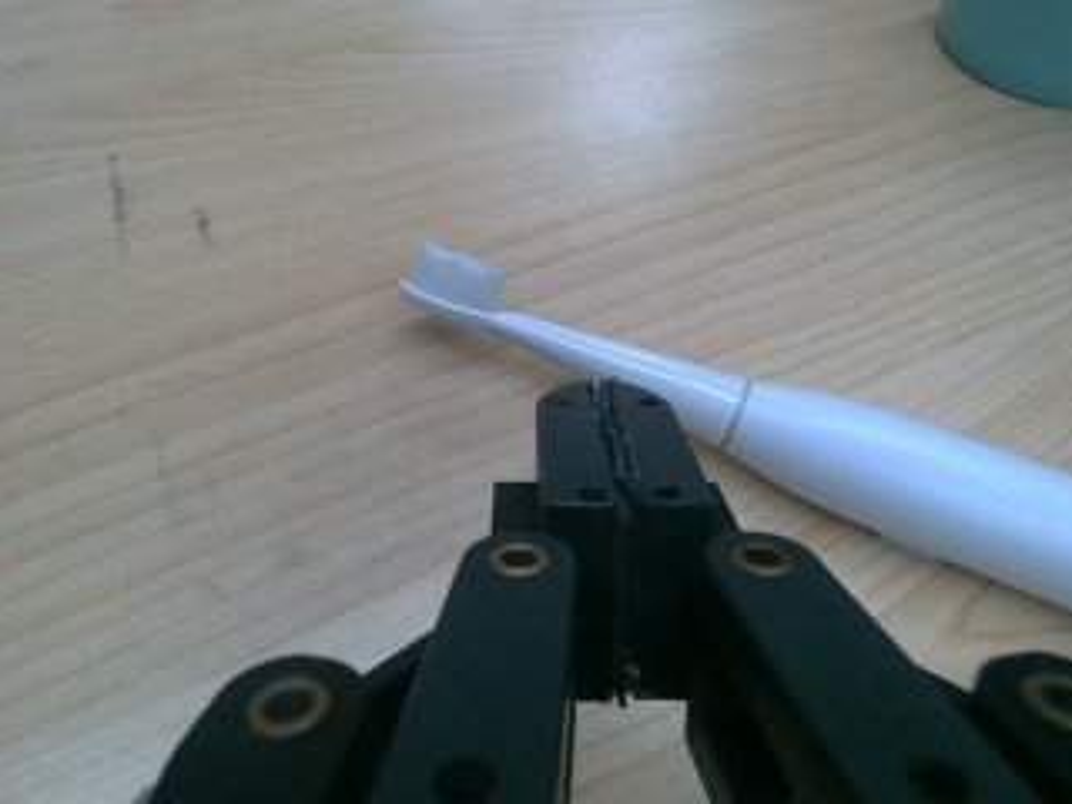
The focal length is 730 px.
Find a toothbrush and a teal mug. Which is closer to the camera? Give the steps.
Toothbrush: at (976, 507), depth: about 13.8 cm
Teal mug: at (1060, 51), depth: about 22.4 cm
Compare the depths: 13.8 < 22.4
Closer: toothbrush
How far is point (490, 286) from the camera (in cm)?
16.3
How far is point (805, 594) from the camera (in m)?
0.061
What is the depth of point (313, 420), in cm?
16.6
